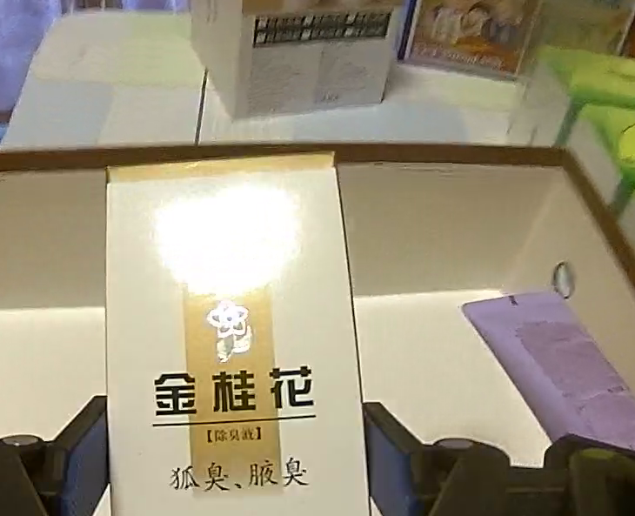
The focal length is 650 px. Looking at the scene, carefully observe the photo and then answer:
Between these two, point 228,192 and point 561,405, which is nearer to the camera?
point 228,192

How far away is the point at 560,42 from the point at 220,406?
0.55 metres

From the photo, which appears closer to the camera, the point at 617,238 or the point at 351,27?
the point at 617,238

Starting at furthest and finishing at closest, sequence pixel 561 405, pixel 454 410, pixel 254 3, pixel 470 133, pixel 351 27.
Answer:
pixel 470 133 → pixel 351 27 → pixel 254 3 → pixel 454 410 → pixel 561 405

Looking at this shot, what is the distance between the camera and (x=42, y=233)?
11.98 inches

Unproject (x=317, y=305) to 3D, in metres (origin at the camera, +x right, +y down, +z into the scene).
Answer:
(0.000, 0.011, 0.144)

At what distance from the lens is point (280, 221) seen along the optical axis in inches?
5.87

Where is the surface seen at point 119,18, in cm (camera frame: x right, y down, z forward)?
(-18.7, -23.2, 57.6)

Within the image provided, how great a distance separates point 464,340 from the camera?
0.38m

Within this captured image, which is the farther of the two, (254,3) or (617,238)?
(254,3)

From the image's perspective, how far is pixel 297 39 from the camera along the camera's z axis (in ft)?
1.50

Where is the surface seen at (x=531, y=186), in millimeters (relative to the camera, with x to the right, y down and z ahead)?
(118, -39, 343)

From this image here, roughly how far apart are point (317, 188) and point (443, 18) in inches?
18.32

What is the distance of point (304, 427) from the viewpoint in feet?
0.44

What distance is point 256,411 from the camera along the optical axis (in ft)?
0.44

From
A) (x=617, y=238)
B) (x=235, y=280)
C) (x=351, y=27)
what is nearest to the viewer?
(x=235, y=280)

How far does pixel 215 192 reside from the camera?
15.0 centimetres

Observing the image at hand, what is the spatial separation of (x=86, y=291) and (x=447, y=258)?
20.8 centimetres

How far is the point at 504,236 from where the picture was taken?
14.61 inches

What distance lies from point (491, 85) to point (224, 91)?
0.852 ft

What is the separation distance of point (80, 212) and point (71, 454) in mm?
213

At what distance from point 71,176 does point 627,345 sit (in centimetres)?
27.5

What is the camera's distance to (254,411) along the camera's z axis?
0.444ft
